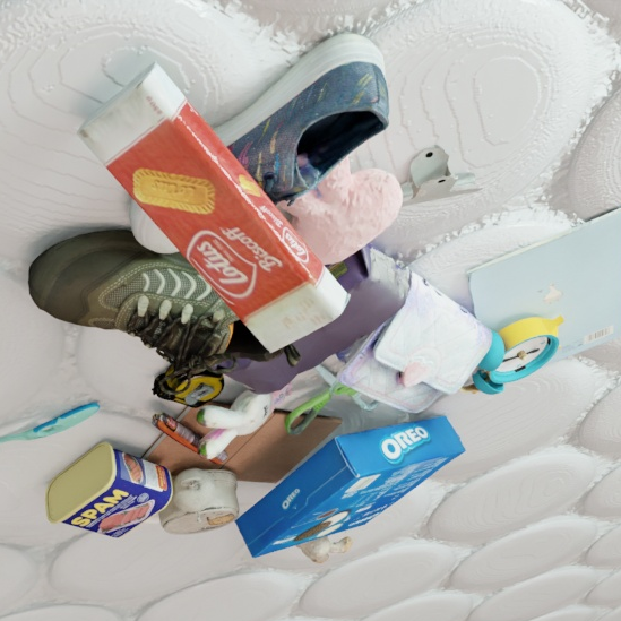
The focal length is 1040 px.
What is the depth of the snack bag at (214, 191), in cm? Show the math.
Edge pixels: (115, 95), (312, 332)
Actual size ≈ 22.4 cm
Apparent size = √((312 - 115)² + (332 - 95)²) = 308 px
Depth = focal length · actual size / apparent size = 1040 · 22.4 / 308 = 75.6 cm
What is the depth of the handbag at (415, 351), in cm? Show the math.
Edge pixels: (456, 302), (381, 403)
Actual size ≈ 12.9 cm
Apparent size = √((456 - 381)² + (403 - 302)²) = 126 px
Depth = focal length · actual size / apparent size = 1040 · 12.9 / 126 = 106.5 cm
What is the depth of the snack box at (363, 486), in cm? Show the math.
Edge pixels: (251, 556), (442, 416)
Actual size ≈ 28.8 cm
Apparent size = √((442 - 251)² + (556 - 416)²) = 237 px
Depth = focal length · actual size / apparent size = 1040 · 28.8 / 237 = 126.4 cm
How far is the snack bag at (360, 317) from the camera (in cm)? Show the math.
Edge pixels: (242, 385), (397, 262)
Actual size ≈ 18.9 cm
Apparent size = √((397 - 242)² + (385 - 262)²) = 198 px
Depth = focal length · actual size / apparent size = 1040 · 18.9 / 198 = 99.3 cm
